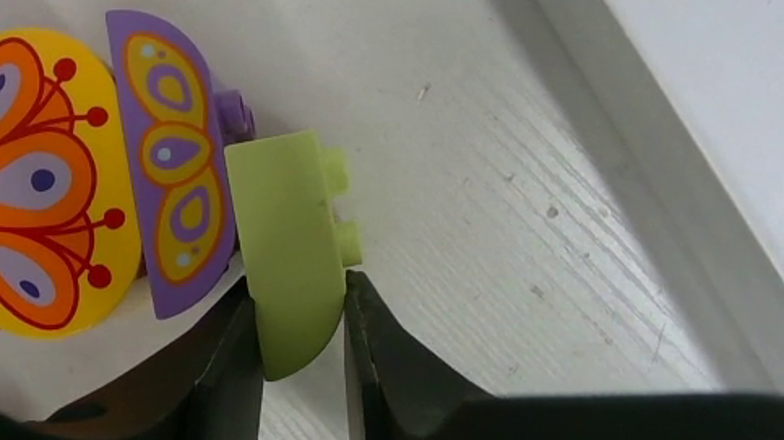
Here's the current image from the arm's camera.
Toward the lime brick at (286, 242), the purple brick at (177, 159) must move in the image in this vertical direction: down.
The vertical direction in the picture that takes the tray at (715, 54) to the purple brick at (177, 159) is down.
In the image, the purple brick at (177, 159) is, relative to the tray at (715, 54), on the left.
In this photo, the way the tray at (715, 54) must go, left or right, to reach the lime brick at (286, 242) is left.
